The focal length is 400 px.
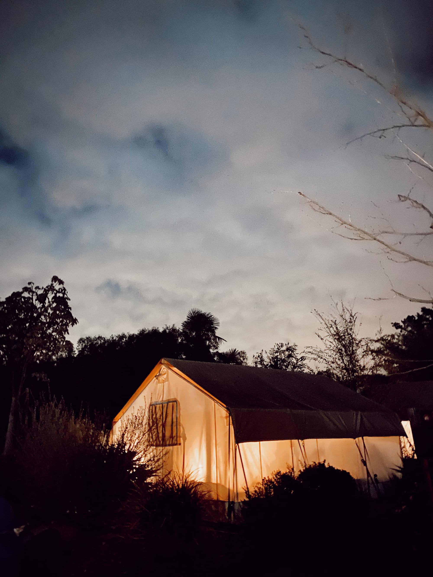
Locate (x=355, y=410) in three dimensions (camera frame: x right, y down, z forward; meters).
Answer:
(3.61, 3.17, 10.51)

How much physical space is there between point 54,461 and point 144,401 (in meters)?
3.34

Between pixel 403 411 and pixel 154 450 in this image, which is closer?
pixel 154 450

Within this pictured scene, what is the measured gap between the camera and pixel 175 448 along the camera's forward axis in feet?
30.1

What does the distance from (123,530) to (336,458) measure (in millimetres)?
6009

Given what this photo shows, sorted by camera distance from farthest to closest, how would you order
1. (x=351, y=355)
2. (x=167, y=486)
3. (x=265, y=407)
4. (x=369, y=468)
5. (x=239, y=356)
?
1. (x=239, y=356)
2. (x=351, y=355)
3. (x=369, y=468)
4. (x=265, y=407)
5. (x=167, y=486)

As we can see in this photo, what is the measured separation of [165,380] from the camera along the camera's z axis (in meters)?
9.93

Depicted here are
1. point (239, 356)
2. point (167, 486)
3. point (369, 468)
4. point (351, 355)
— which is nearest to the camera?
point (167, 486)

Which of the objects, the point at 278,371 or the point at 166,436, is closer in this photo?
the point at 166,436

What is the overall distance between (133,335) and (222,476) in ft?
58.4

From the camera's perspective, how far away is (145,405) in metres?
10.2

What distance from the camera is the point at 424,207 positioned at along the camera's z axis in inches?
133

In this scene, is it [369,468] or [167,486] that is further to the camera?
[369,468]

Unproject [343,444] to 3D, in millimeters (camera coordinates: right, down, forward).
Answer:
(3303, 4041, 10469)

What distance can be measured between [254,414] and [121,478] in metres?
2.72

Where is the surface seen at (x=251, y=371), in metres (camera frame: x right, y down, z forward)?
(0.96, 2.28, 11.10)

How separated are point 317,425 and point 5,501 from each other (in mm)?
6818

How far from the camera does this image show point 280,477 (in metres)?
6.67

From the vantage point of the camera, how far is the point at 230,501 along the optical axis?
7.61 metres

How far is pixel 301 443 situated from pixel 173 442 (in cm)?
297

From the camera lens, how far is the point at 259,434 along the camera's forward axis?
7887 mm

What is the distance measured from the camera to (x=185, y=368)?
951 cm

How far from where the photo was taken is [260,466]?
28.2ft
